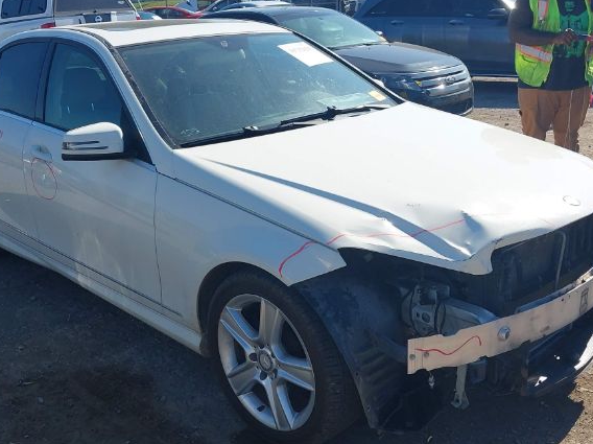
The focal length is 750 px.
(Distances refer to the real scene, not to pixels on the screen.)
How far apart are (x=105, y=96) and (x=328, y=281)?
176 cm

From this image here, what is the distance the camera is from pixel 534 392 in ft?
9.90

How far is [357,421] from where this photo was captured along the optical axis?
3382 millimetres

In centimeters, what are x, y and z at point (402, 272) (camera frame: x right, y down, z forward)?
(41, 19, 295)

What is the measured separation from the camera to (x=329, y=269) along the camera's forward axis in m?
2.79

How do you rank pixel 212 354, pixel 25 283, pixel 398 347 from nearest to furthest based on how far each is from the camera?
pixel 398 347 < pixel 212 354 < pixel 25 283

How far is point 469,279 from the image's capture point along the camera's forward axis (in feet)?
9.54

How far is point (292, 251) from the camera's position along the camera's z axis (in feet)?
9.41

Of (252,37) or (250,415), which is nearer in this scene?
(250,415)

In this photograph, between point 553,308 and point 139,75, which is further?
point 139,75

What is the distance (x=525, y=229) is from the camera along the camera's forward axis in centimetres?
290

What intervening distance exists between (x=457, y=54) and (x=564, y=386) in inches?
384

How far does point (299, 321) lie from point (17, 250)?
2.65 metres

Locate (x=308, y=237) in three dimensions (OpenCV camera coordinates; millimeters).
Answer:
(45, 59, 2864)

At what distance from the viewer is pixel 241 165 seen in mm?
3315

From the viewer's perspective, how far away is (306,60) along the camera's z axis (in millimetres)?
4526

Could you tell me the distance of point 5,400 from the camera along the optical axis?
3.68 meters

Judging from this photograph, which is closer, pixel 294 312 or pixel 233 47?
pixel 294 312

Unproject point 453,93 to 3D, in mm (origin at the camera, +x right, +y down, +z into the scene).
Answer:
(1924, -1577, 9196)

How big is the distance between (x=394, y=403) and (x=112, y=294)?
1.71m

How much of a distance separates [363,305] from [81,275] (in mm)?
1938

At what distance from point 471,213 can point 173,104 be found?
165 centimetres

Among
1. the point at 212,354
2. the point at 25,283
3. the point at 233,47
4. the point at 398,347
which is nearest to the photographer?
the point at 398,347
